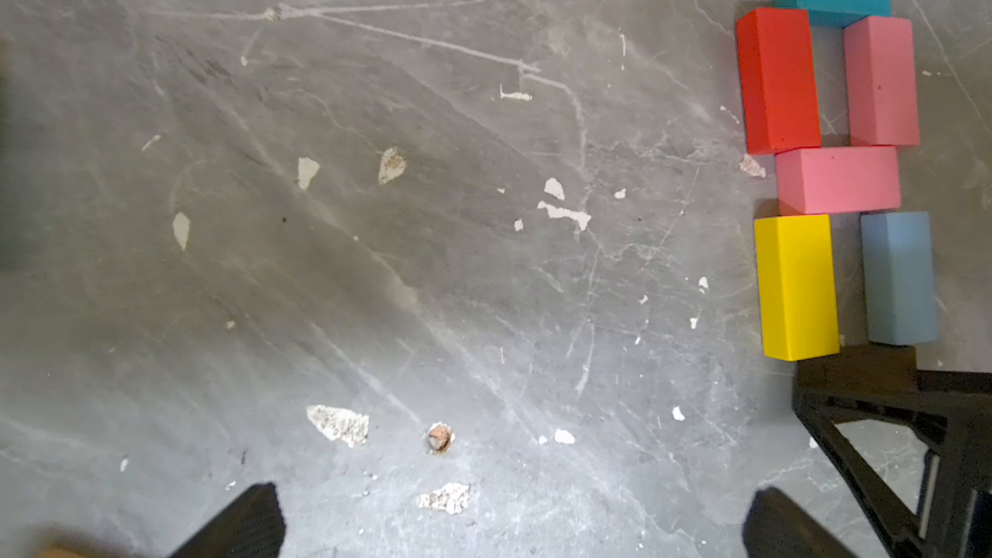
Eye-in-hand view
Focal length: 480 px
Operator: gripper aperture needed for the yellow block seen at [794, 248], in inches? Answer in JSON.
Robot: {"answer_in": 1.3}
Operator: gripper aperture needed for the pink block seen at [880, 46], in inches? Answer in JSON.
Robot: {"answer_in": 1.3}
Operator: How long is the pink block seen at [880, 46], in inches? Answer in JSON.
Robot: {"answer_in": 2.4}
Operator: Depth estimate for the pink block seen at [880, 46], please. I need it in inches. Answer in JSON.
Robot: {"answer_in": 9.4}
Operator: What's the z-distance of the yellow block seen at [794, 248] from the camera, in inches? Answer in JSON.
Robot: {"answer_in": 8.6}
